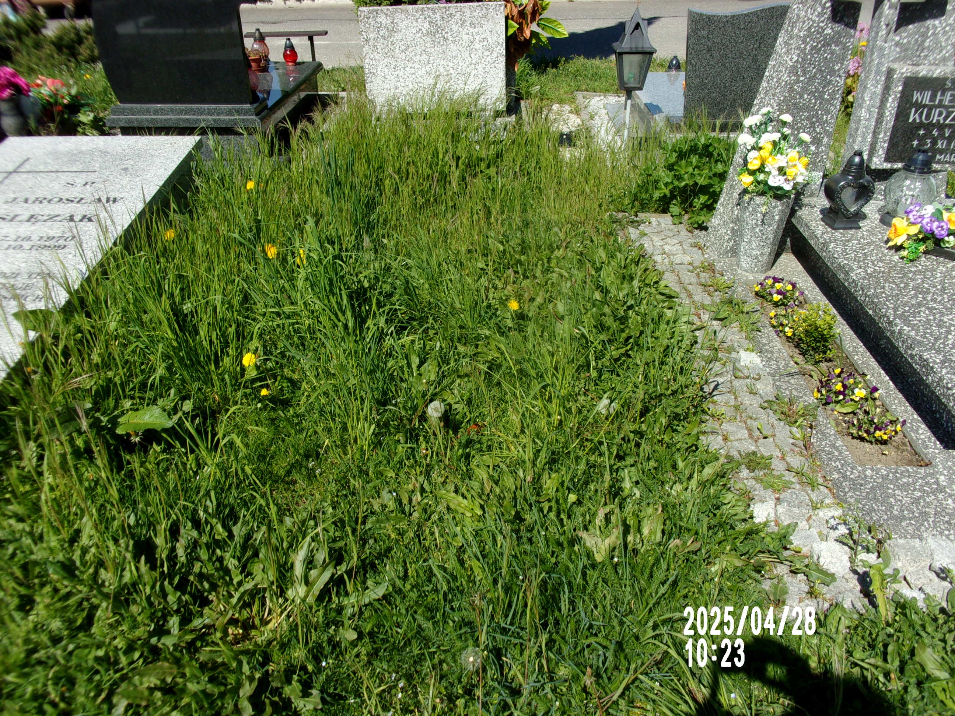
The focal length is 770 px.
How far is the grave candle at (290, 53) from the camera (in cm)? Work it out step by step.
Edges: (289, 37), (289, 66)
True size ~ 22.6 cm
Size in pixels = 66 - 37 = 29 px
Depth = focal length * true size / size in pixels = 770 * 22.6 / 29 = 600.1 cm
